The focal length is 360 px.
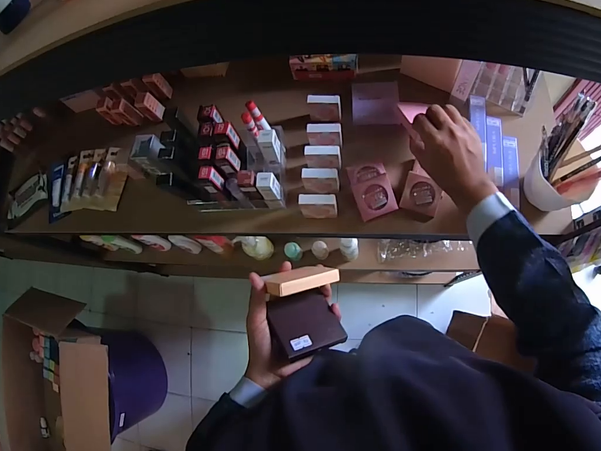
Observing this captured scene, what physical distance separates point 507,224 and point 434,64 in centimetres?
30.1

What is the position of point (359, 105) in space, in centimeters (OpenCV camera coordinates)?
(8.9, -18.8, 53.6)

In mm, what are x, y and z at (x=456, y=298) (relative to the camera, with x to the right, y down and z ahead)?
(559, 264, 1192)

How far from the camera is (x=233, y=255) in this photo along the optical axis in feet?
3.15

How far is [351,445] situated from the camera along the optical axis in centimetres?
20.4

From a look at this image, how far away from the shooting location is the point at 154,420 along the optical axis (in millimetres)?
1331

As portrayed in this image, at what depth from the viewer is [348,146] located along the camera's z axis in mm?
528

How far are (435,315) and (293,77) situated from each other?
40.06 inches

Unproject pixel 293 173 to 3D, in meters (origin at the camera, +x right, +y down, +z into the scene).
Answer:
(-0.011, -0.078, 0.542)

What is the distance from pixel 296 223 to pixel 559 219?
0.40 m

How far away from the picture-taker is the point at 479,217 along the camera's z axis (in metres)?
0.38

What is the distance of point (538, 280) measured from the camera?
30.7 centimetres

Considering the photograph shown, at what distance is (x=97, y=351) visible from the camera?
2.807 ft

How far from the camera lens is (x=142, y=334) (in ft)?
4.78

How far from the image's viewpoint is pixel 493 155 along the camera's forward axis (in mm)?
483
